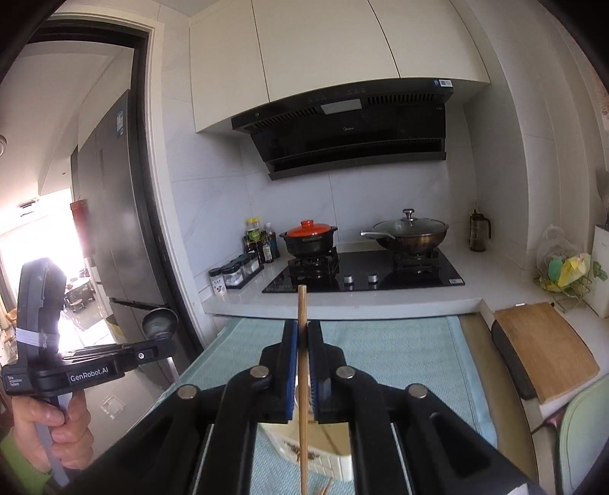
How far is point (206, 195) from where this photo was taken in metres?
0.976

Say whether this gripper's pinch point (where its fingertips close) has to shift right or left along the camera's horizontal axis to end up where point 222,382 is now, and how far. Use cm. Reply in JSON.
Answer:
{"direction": "left", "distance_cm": 21.0}

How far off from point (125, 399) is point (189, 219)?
167.7cm

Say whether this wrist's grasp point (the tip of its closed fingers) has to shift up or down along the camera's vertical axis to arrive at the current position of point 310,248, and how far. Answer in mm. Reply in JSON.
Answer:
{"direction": "up", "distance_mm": 97}

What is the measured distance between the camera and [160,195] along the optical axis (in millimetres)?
722

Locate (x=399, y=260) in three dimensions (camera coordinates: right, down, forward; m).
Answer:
(0.382, -0.010, 0.853)

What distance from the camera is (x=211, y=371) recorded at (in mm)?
587

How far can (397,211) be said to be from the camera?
110.8cm

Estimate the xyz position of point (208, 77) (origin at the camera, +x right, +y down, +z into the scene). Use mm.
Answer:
(-427, -855, 758)

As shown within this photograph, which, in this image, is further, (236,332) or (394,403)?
(236,332)

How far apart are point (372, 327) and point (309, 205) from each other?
785 mm

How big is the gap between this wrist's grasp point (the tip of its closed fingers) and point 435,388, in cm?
46.4

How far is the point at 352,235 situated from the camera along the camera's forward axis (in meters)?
1.226

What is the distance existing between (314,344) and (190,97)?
3.940ft

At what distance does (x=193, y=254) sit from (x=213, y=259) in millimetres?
128

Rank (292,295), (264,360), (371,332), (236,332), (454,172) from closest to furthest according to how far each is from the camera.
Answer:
1. (264,360)
2. (371,332)
3. (236,332)
4. (292,295)
5. (454,172)

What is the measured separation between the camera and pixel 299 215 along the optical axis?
127.5cm

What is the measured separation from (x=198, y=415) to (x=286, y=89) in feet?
3.143

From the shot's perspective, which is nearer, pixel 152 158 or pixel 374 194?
pixel 152 158

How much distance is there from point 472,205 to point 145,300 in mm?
1746

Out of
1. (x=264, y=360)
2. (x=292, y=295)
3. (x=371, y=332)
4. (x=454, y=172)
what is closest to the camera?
(x=264, y=360)

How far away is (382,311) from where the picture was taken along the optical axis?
67.6cm

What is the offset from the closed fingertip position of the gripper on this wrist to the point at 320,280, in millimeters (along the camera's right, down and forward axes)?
(74, 32, 798)

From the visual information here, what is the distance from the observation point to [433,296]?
0.643 m

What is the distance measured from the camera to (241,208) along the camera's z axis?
1246 mm

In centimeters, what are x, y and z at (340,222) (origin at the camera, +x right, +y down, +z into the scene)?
(20.8, -21.6, 122.4)

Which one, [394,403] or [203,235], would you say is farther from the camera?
[203,235]
